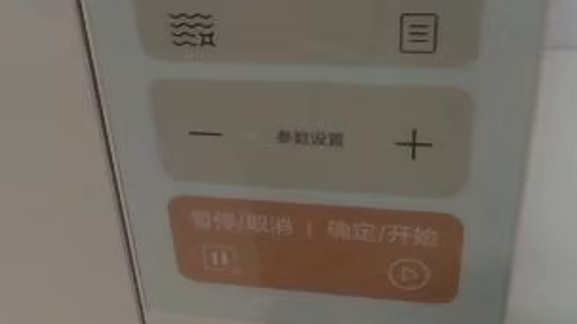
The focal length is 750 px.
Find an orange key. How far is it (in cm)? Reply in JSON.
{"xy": [315, 250], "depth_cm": 15.3}
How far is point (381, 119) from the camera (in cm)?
13.4
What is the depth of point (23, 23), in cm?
14.1
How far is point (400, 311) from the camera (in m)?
0.157
